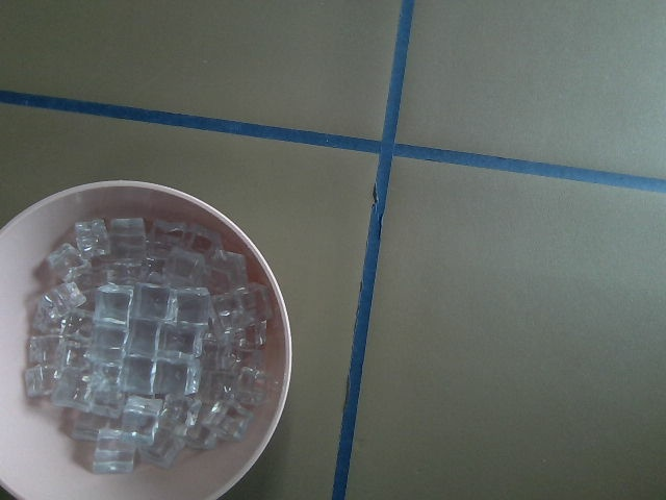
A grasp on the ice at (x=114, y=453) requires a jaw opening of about 26 mm.
